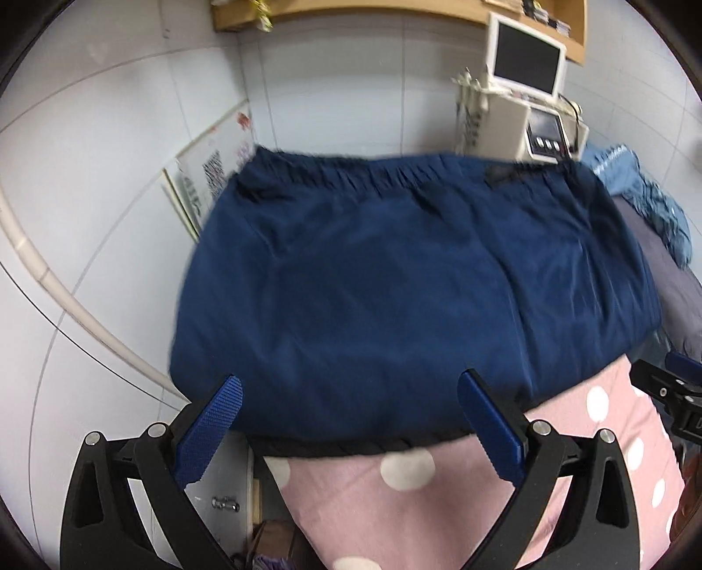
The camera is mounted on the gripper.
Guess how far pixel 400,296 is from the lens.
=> approx. 195 millimeters
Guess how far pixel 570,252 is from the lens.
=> approx. 230 millimeters
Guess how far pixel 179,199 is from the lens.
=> approx. 555 millimeters
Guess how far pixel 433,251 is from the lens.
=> approx. 216 millimeters
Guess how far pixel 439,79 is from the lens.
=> approx. 865 millimeters
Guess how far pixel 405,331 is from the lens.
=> approx. 180 millimeters
